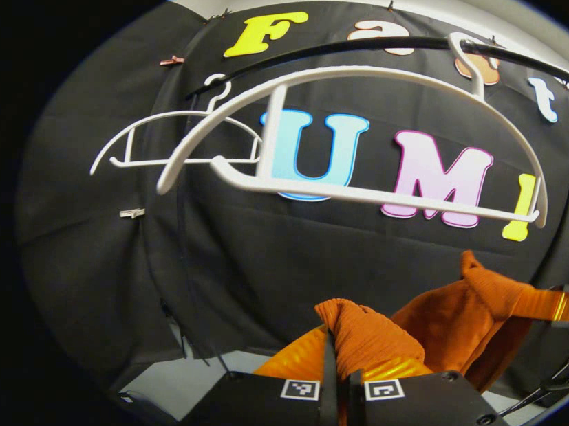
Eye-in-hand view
Input: Okay, the spot at pixel 364,339 versus the spot at pixel 211,352: which one's closer to the camera?
Output: spot at pixel 364,339
Input: As seen in the photo, which lies farther from the camera: the spot at pixel 348,244 or the spot at pixel 279,323?
Output: spot at pixel 279,323
Input: Pick the nearer of the spot at pixel 406,89 and the spot at pixel 305,372.
Output: spot at pixel 305,372
Input: Depth reading at the spot at pixel 321,110 in inches? Just the number.
Output: 21.7
Input: I'm wondering how far the spot at pixel 279,323 is from the spot at pixel 305,372. [inches] Just the number.
Output: 32.0
